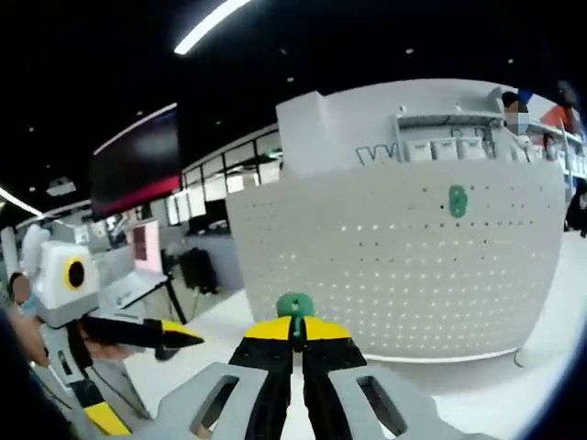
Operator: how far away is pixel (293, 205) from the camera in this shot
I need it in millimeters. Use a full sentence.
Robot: The distance between the lens and pixel (293, 205) is 338 millimeters.
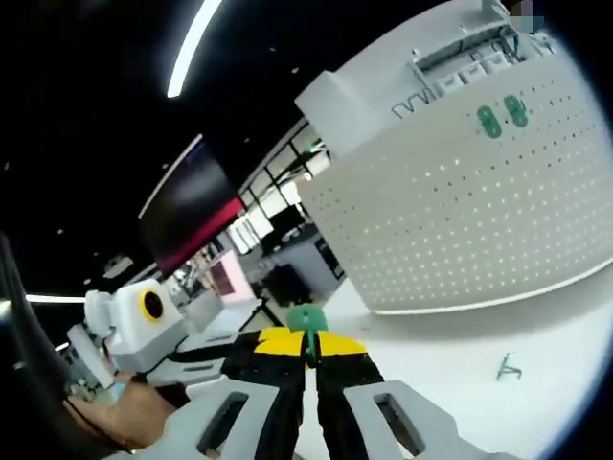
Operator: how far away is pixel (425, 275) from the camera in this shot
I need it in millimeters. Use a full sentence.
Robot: The distance between the lens and pixel (425, 275) is 342 millimeters.
